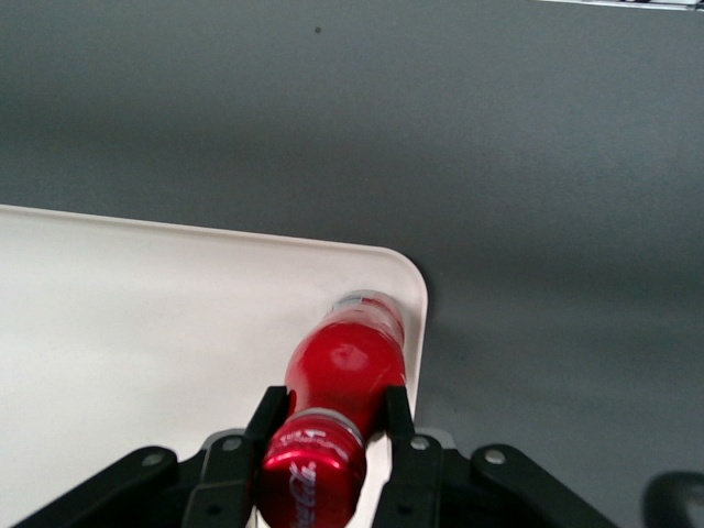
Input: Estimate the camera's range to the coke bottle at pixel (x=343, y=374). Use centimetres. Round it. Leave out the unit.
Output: 14
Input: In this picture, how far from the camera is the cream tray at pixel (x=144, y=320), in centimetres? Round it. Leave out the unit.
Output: 29
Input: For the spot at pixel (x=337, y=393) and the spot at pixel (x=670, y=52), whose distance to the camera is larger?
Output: spot at pixel (x=670, y=52)
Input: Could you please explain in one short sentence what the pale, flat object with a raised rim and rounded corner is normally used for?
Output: It is normally used for holding or carrying items.
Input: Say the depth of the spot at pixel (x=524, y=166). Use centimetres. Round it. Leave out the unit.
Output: 29
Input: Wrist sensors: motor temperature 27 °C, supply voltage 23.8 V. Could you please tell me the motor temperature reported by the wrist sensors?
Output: 27 °C
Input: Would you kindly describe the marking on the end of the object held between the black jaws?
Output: White cursive lettering
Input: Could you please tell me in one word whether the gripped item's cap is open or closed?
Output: Closed
